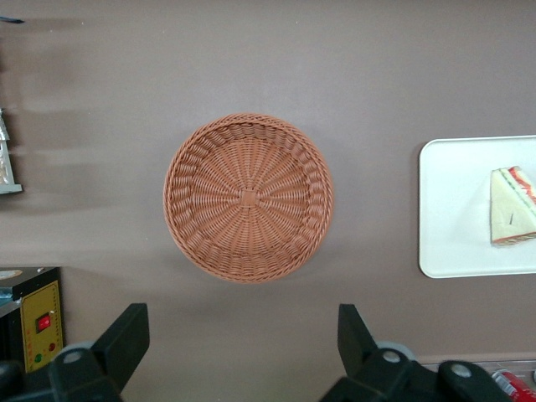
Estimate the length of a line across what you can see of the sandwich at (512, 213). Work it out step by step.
Actual size: about 14.3 cm
Edges: (512, 167), (512, 244)
Size in pixels = 244 - 167 = 77 px
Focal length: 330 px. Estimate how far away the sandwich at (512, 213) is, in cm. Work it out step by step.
Depth = focal length * actual size / size in pixels = 330 * 14.3 / 77 = 61.3 cm
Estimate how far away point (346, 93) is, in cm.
59.6
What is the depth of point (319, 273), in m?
0.628
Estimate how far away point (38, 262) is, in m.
0.618
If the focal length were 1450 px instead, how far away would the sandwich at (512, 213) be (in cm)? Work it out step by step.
Depth = focal length * actual size / size in pixels = 1450 * 14.3 / 77 = 269.3 cm
